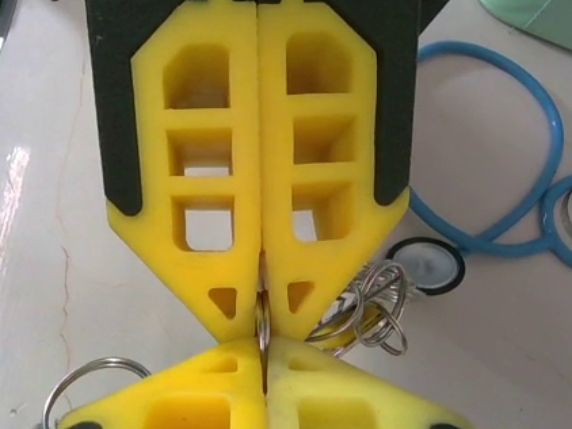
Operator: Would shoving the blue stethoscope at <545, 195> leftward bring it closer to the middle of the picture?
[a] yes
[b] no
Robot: a
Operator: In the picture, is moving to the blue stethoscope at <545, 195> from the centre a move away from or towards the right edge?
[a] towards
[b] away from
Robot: a
